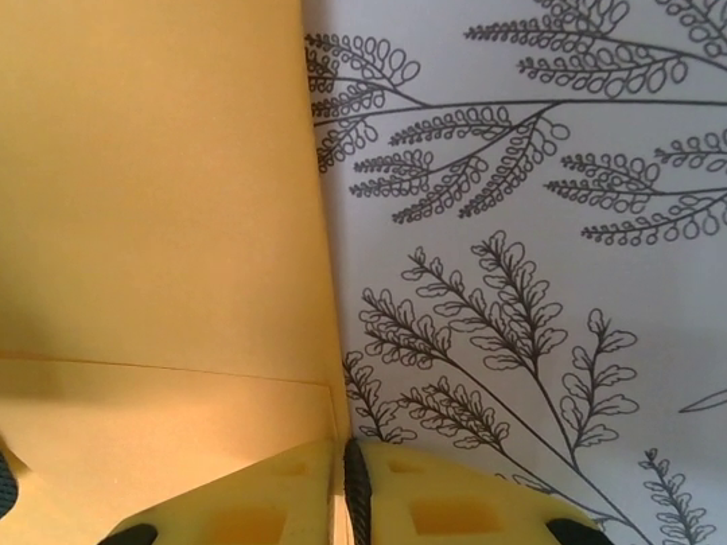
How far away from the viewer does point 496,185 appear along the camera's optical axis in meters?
0.072

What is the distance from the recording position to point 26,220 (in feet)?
0.297

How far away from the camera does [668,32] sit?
0.062 m

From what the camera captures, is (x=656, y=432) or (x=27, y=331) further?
(x=27, y=331)

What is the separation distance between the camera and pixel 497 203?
7.2cm

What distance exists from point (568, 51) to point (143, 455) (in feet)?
0.334

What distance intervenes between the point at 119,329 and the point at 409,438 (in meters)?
0.055

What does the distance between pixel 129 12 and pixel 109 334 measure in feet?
0.181

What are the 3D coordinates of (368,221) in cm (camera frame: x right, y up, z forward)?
(0.1, 0.8, 7.7)

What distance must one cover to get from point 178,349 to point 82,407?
29 millimetres

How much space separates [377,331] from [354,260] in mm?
12

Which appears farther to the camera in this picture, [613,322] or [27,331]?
[27,331]

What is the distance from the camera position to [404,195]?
7.5 centimetres

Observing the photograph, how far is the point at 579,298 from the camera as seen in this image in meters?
0.074

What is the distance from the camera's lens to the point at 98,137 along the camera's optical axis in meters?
0.082

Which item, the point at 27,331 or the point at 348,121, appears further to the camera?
the point at 27,331

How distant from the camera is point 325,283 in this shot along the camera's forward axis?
82mm

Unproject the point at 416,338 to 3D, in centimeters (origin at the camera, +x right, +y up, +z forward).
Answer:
(0.8, -1.0, 8.2)

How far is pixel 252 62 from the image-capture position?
0.237 ft

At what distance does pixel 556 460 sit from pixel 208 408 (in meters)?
0.060

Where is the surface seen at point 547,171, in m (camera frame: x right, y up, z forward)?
(0.024, 0.013, 0.070)
